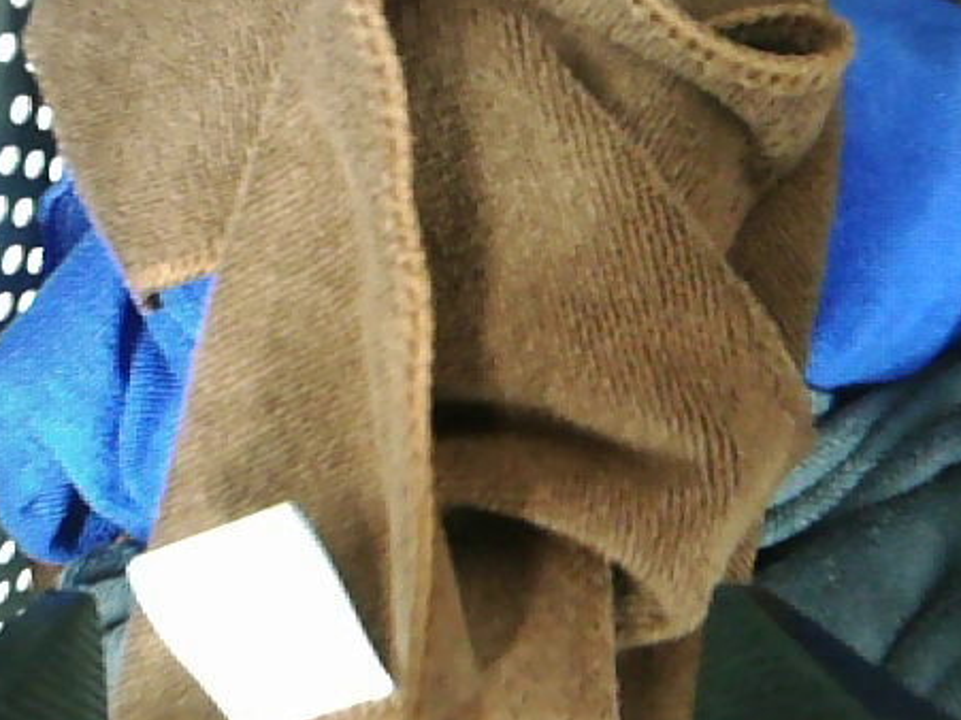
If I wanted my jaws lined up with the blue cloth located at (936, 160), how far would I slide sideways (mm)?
95 millimetres to the right
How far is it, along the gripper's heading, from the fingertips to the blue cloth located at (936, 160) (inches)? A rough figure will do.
3 inches
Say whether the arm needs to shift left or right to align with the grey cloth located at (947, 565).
right
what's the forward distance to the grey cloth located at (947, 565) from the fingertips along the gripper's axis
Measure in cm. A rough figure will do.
7 centimetres
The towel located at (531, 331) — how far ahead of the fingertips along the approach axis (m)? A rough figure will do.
0.04 metres
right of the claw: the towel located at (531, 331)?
yes
